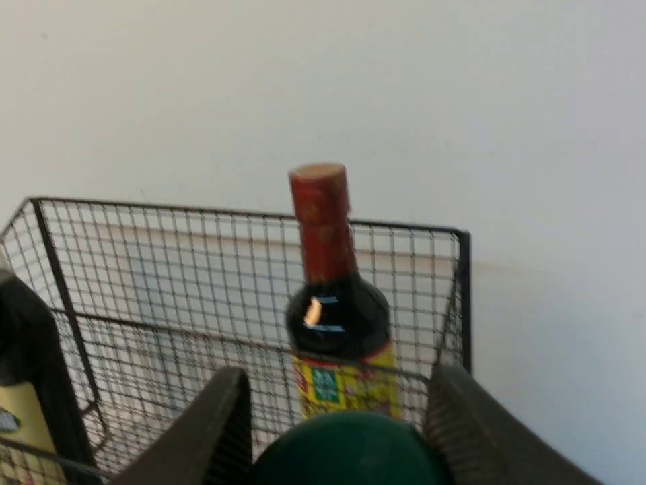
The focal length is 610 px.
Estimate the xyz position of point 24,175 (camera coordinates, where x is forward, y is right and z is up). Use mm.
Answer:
(553, -269, 60)

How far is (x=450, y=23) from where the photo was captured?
357mm

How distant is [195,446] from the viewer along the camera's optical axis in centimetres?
8.6

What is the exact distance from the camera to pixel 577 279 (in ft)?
1.289

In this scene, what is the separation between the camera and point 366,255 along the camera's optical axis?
0.445 meters

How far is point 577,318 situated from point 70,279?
1.499 feet

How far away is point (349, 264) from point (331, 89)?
13.1 centimetres

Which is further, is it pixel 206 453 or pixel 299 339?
pixel 299 339

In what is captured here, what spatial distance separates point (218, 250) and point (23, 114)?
0.205 m

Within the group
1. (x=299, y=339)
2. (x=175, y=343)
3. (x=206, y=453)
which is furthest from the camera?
(x=175, y=343)

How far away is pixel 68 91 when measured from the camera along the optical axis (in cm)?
49.3

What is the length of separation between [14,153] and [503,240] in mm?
427

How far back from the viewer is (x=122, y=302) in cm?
58.1

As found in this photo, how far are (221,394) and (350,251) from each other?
0.776 ft

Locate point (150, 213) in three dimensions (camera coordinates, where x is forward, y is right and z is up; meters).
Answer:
(0.519, -0.147, 0.024)

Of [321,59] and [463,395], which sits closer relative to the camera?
[463,395]

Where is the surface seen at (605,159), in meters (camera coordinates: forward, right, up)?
(0.356, 0.163, 0.048)

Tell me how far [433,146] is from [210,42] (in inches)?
6.68

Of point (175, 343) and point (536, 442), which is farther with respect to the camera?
point (175, 343)

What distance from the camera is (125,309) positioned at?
22.94 inches

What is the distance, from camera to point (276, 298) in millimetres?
509

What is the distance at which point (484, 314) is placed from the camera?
432 millimetres

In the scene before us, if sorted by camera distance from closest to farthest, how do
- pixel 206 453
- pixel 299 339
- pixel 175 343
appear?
1. pixel 206 453
2. pixel 299 339
3. pixel 175 343
